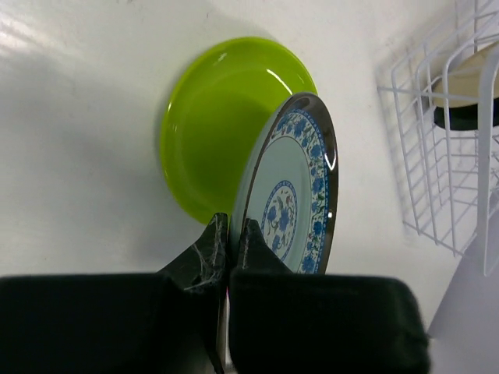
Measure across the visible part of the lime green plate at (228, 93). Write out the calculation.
Physical span: about 13.5 cm
Opposite edges: (172, 192), (277, 43)
Span in the image = sqrt((277 - 172)^2 + (192 - 43)^2) = 182 px
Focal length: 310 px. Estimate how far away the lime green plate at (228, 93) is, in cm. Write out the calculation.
Distance = focal length * physical span / span in the image = 310 * 13.5 / 182 = 23.0 cm
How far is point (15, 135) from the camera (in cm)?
16.5
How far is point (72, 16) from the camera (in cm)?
16.5
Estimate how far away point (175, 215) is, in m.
0.237
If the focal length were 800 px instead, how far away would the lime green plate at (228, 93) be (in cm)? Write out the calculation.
Distance = focal length * physical span / span in the image = 800 * 13.5 / 182 = 59.3 cm
